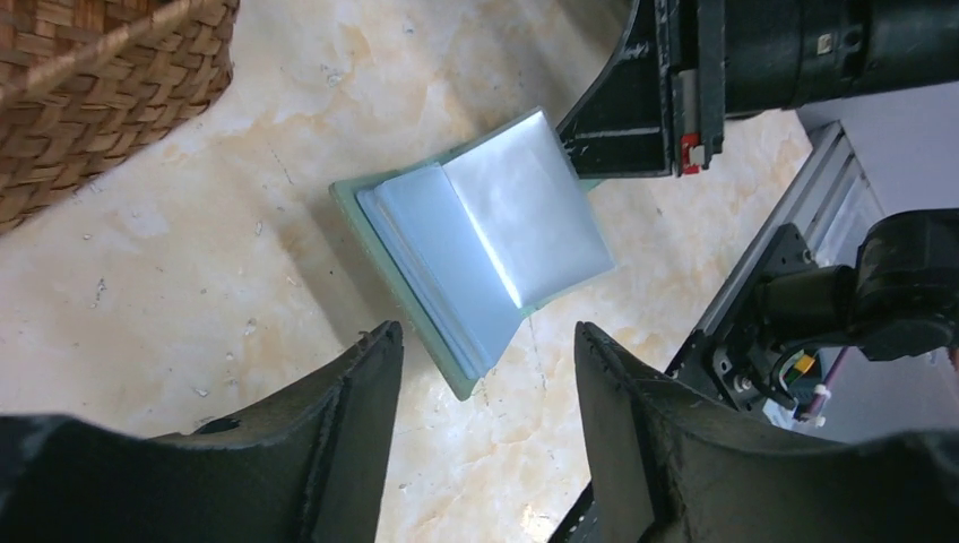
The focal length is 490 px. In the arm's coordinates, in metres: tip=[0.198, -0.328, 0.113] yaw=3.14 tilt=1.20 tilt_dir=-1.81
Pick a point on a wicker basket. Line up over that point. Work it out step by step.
Wicker basket: pixel (118, 68)
Going straight down, the gripper lands at: (380, 359)
Offset right in the picture ~ -0.107 m
Offset up in the picture ~ 0.072 m
Picture right, in the arm's axes = (cos(yaw), sin(yaw)) = (cos(3.14), sin(3.14)) = (-1.000, 0.002)
Picture up, in the arm's axes = (-sin(yaw), cos(yaw)) = (-0.002, -1.000)
Move = offset right * picture right + offset up * picture up = -0.107 * (-1.000, 0.002) + 0.072 * (-0.002, -1.000) = (0.107, -0.072) m
Target = tip + move = (0.198, -0.328) + (0.107, -0.072) = (0.305, -0.400) m
Distance to move = sqrt(0.107**2 + (-0.072)**2) = 0.129 m
Lined up already (within 0.02 m)? 0.129 >= 0.02, so no
